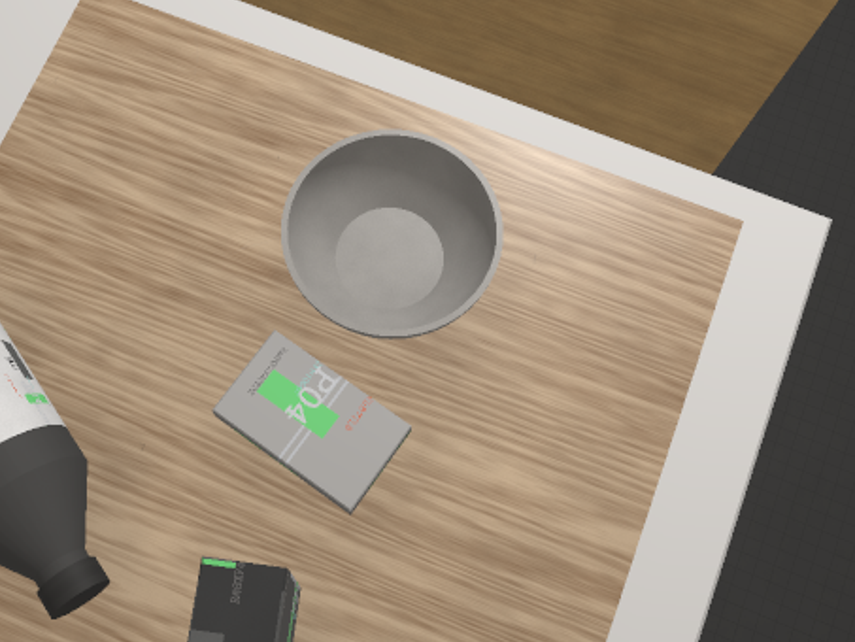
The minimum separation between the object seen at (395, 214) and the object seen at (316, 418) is 22 mm.
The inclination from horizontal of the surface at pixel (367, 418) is 0°.
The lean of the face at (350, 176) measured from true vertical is 33°.
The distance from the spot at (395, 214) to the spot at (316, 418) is 120 mm.
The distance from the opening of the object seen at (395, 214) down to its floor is 39 mm.
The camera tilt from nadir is 18°.
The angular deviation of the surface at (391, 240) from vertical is 90°.
